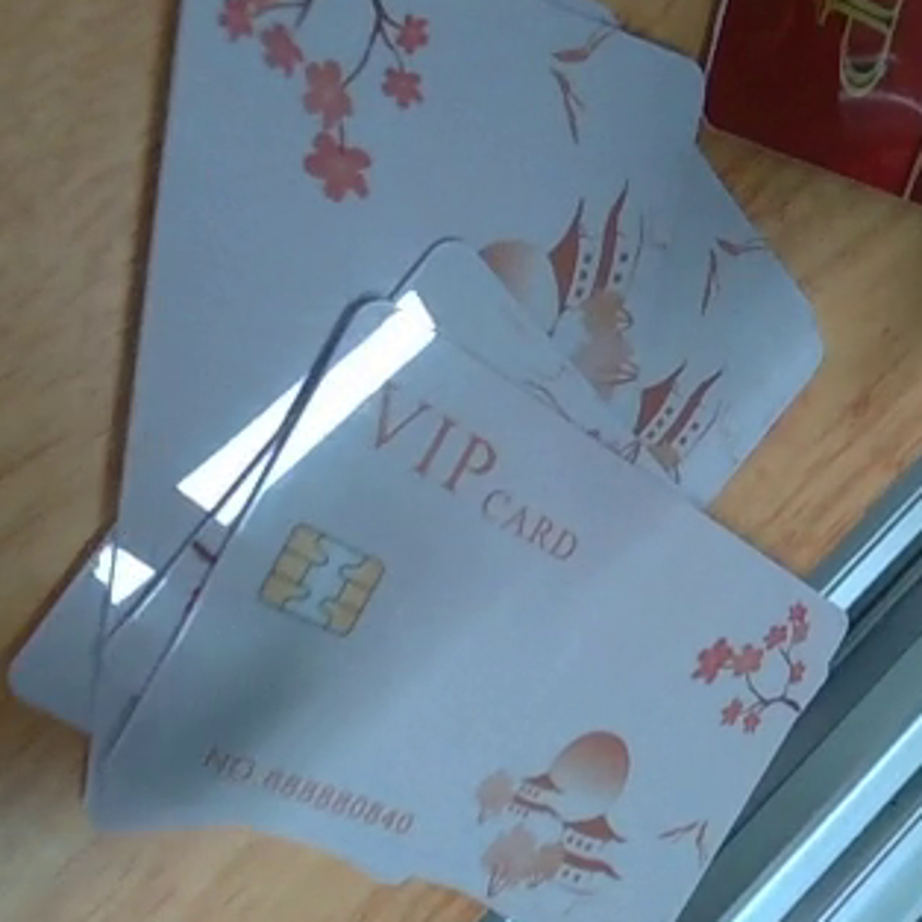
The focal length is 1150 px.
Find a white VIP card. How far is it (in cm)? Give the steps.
Position in the image: (480, 662)
Opposite edges: (369, 864), (616, 461)
Size in the image = sqrt((616 - 369)**2 + (864 - 461)**2) = 473 px
Actual size ~ 5.4 cm
Depth = focal length * actual size / size in the image = 1150 * 5.4 / 473 = 13.1 cm
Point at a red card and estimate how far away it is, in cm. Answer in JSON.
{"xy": [882, 51], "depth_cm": 13.1}
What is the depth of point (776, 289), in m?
0.136
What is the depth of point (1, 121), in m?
0.090
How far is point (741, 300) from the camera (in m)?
0.134
